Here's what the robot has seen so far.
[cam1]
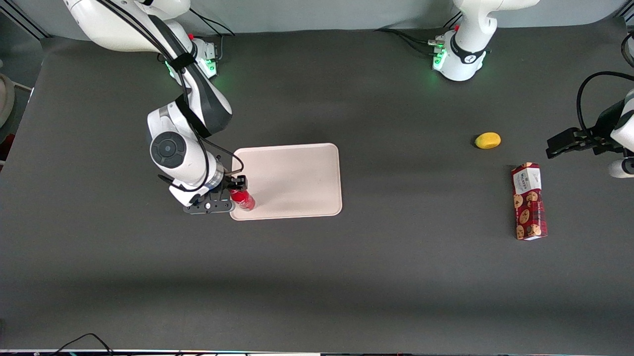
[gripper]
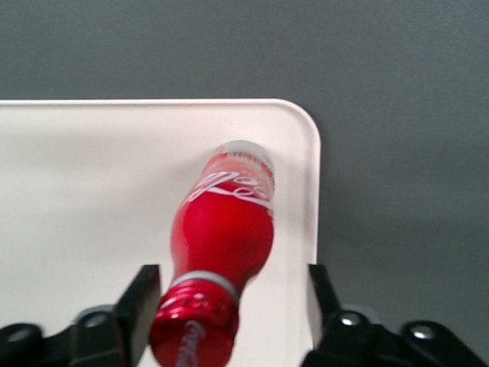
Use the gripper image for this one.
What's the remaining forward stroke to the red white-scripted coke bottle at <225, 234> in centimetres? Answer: 1.4 centimetres
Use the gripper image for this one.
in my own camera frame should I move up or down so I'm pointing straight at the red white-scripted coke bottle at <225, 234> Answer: Up
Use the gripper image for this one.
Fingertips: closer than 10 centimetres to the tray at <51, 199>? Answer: No
